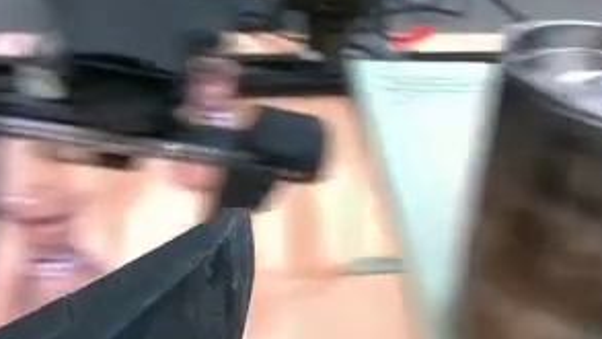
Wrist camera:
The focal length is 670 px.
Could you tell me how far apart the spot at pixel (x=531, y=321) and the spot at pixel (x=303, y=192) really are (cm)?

around 38.9 centimeters

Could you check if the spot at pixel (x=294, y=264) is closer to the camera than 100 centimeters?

yes

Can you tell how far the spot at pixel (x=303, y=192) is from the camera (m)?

around 0.543 meters

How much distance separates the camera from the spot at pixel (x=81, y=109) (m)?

around 0.301 meters

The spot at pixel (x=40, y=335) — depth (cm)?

around 7.2 centimeters

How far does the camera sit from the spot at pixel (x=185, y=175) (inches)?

around 22.2 inches

